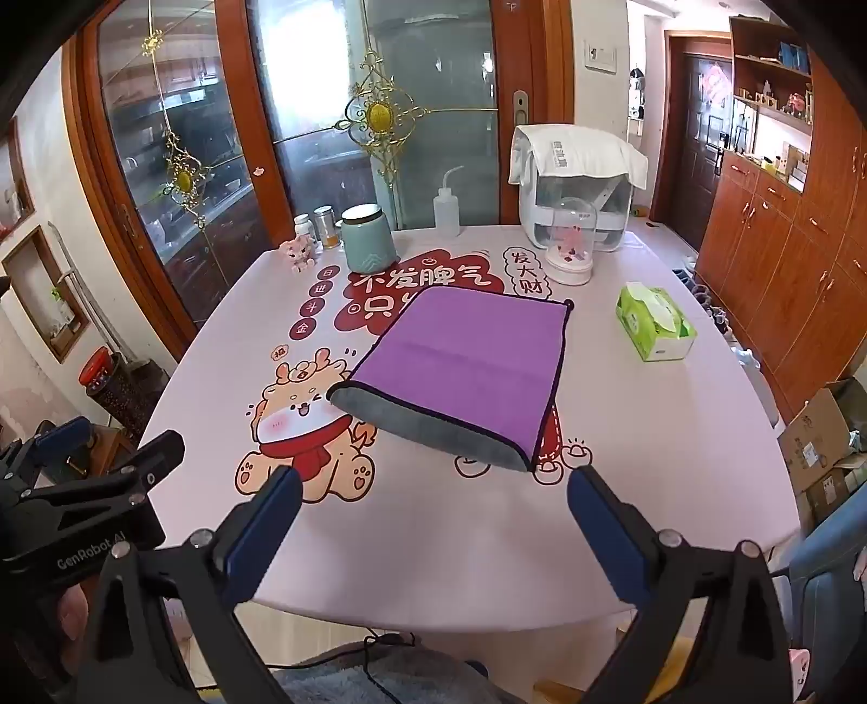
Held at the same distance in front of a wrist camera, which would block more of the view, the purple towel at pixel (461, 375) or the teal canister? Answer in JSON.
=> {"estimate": "the purple towel"}
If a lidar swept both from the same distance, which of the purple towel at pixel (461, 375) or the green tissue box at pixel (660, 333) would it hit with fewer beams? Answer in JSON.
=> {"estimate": "the green tissue box"}
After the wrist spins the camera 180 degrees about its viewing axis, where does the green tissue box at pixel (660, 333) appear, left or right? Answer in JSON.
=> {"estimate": "left"}
